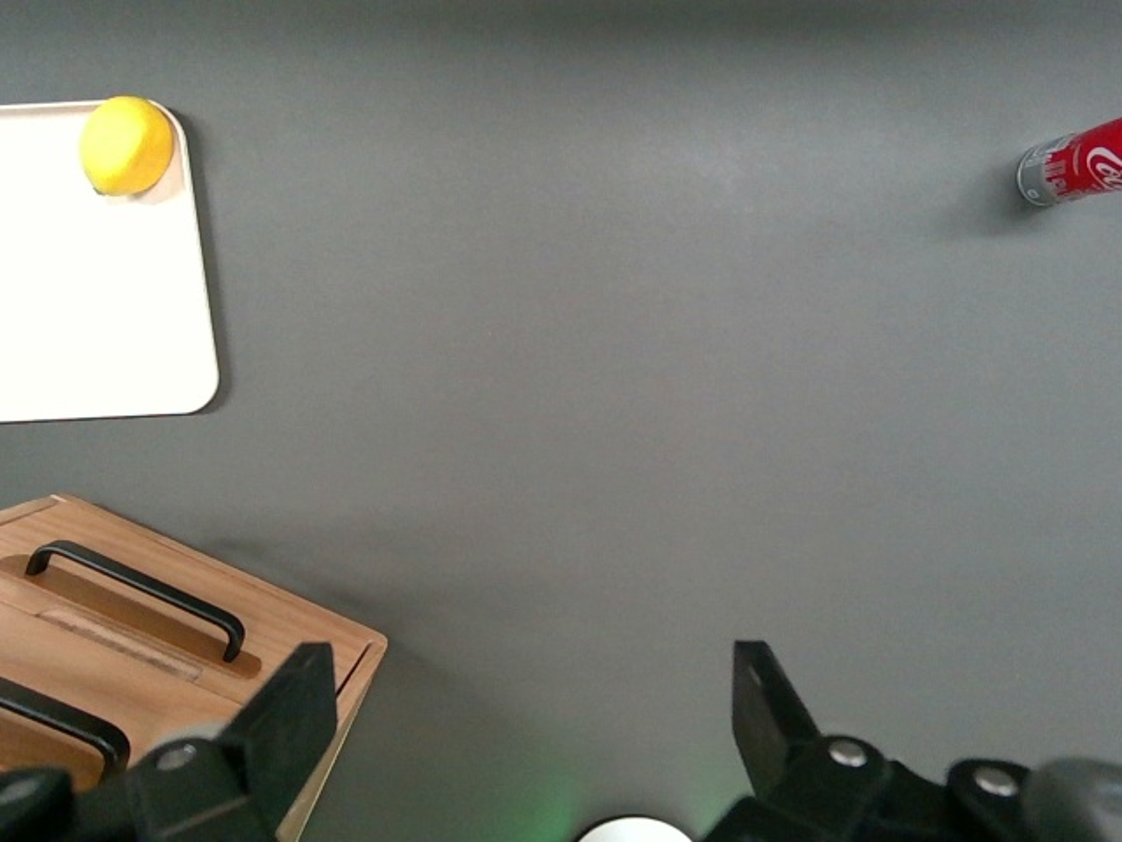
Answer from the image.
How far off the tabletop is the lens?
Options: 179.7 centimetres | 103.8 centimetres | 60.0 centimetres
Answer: 60.0 centimetres
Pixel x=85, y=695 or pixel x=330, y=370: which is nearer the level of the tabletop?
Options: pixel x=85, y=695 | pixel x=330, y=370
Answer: pixel x=330, y=370
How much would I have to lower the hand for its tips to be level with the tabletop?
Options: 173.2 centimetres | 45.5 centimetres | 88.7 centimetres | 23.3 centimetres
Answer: 45.5 centimetres
